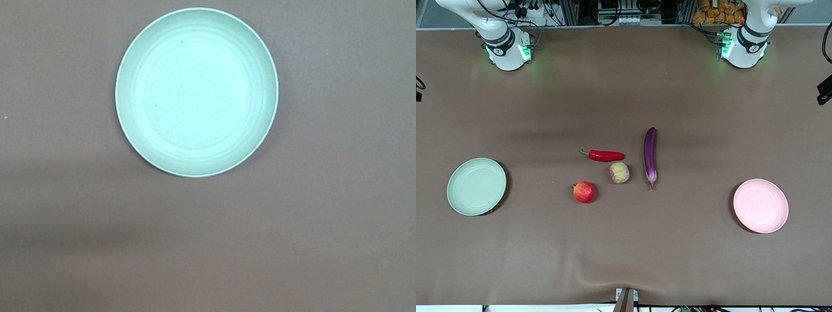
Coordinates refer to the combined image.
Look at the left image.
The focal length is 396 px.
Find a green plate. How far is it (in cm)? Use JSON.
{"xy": [197, 90], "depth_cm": 55.5}
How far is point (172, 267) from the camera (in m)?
0.64
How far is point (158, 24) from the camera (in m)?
0.52
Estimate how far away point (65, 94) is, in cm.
56.8
